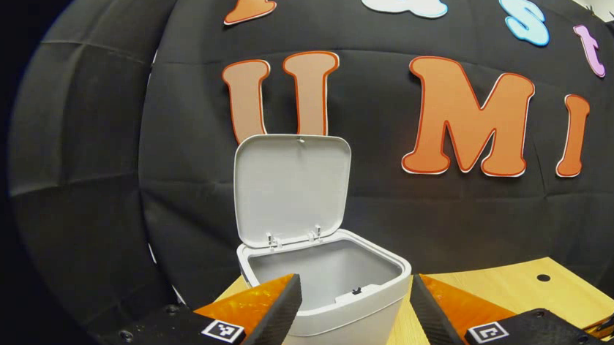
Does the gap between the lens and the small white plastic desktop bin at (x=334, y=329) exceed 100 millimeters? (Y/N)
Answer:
Y
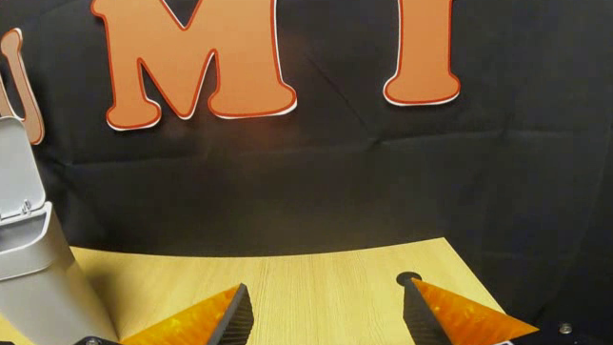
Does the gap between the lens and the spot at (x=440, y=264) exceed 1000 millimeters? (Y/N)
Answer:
N
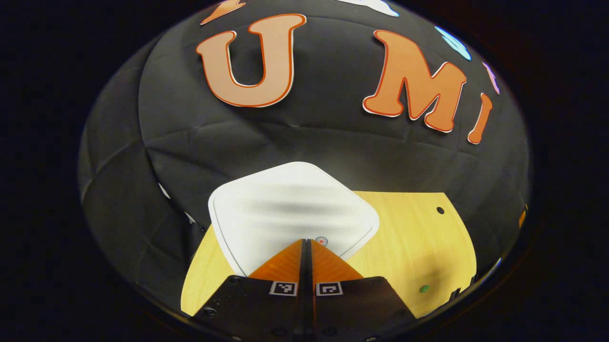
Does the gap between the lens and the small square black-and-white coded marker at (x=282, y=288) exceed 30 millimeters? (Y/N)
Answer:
Y
